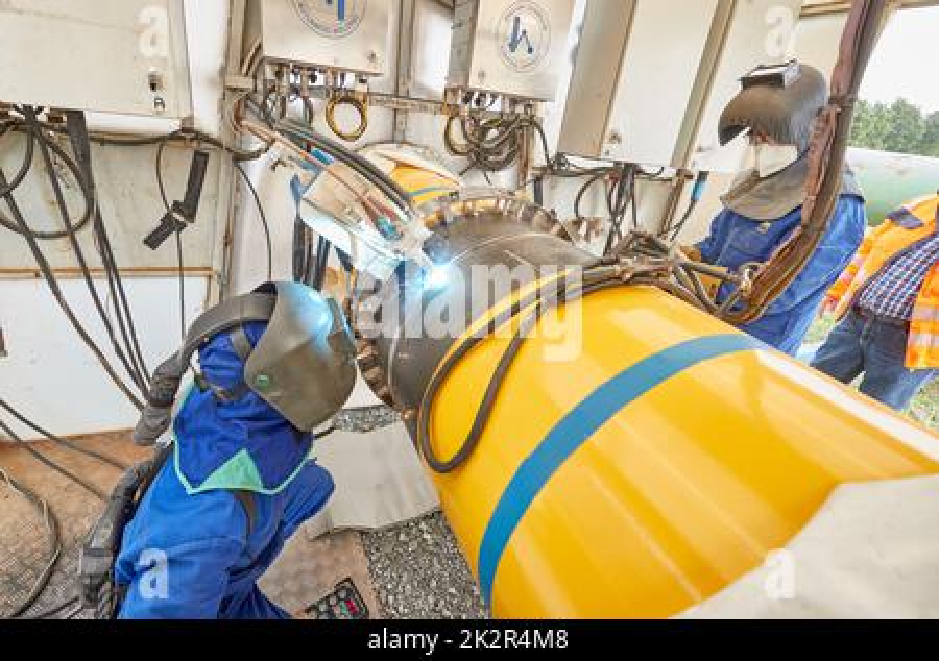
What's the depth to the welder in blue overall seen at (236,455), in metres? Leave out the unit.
1.178
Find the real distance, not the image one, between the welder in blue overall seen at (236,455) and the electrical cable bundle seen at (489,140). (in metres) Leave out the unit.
1.749
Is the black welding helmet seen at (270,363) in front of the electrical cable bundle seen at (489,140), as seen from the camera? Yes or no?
Yes
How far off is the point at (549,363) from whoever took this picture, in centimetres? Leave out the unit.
88.9
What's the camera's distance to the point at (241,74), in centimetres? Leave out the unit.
199.1
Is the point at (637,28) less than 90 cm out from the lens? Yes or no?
No
